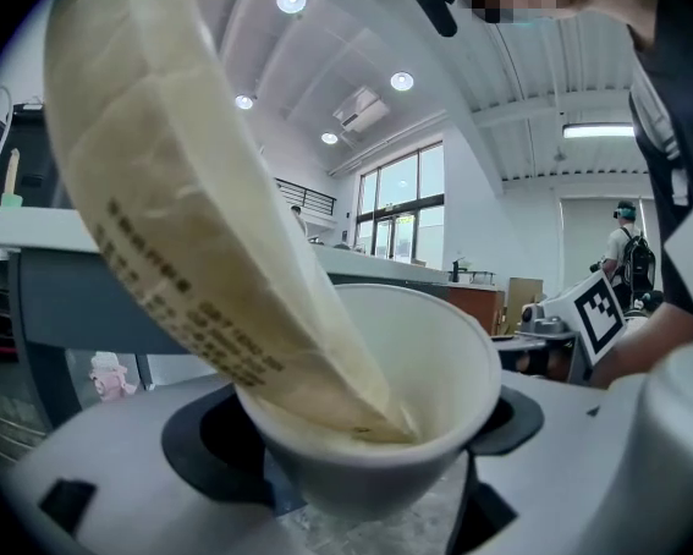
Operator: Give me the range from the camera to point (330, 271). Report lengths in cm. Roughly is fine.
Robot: 22 cm.
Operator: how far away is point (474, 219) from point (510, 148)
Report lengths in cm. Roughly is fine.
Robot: 166 cm.
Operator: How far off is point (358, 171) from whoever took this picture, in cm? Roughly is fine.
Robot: 629 cm.
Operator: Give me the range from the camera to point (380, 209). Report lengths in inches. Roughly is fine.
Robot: 230 in.
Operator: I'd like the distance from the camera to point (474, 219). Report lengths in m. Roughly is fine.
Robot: 3.28 m.
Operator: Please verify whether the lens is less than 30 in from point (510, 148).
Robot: Nope.
